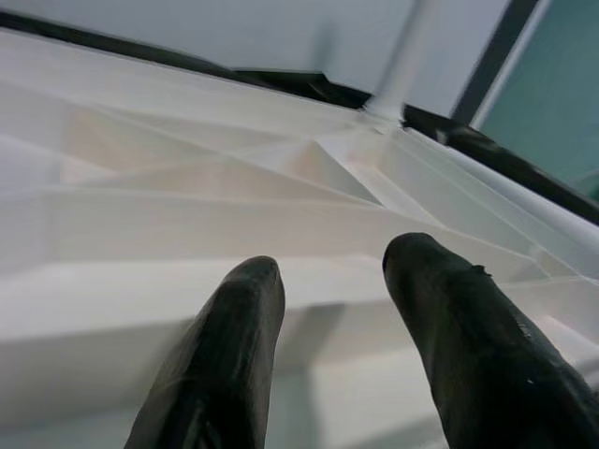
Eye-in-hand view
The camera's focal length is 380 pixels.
Q: Say which is more distant from the camera: the spot at (270, 264) or the spot at (481, 315).
A: the spot at (270, 264)
Q: When you look at this photo, can you tell me which of the two, the spot at (448, 257) or the spot at (354, 403), is positioned farther away from the camera that took it?
A: the spot at (354, 403)
Q: The spot at (448, 257) and the spot at (354, 403): distance? A rough figure will do. Spell it out.
A: seventy-eight millimetres
Q: How much distance lies between the spot at (270, 264) and the spot at (456, 260), point to point? A rough figure will do. Spell it out.
A: forty-four millimetres
